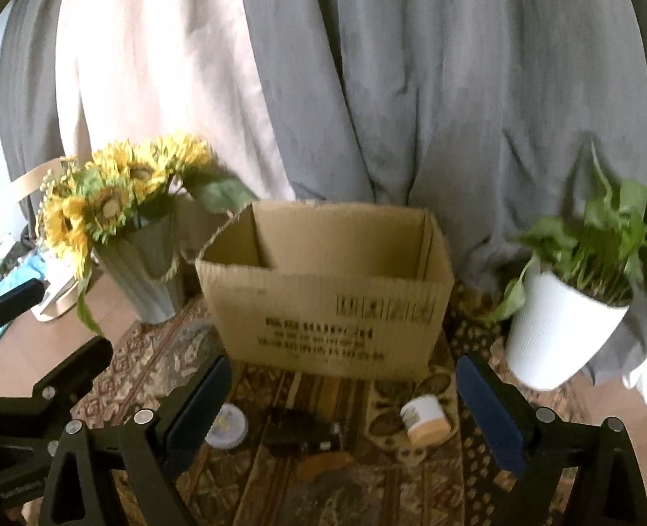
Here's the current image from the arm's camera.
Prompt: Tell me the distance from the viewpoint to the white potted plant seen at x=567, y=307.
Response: around 192 millimetres

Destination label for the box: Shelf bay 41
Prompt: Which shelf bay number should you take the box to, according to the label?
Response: The box should go to shelf bay 41.

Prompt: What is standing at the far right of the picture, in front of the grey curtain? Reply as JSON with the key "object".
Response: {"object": "leafy green plant in a white pot"}

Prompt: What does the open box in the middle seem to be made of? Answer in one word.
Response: Cardboard

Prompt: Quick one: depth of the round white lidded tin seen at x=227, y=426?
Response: around 239 millimetres

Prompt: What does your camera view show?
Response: Black gripper fingers reach in over a patterned rug holding an open cardboard box and a few small items, with a pot of yellow flowers on the left, a leafy plant in a white pot on the right and curtains behind.

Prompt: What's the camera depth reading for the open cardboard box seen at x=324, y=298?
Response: around 237 millimetres

